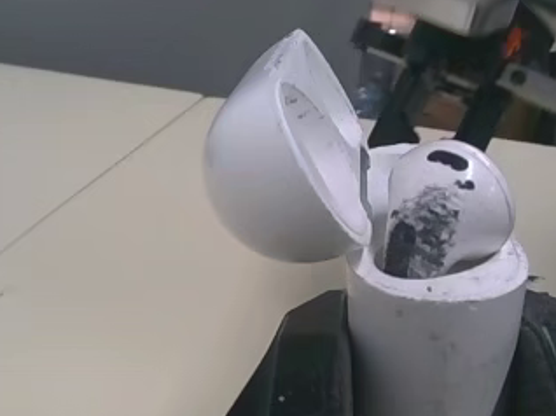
Tell me how wide the white earbud at column 450, row 221 is.
1.4 centimeters
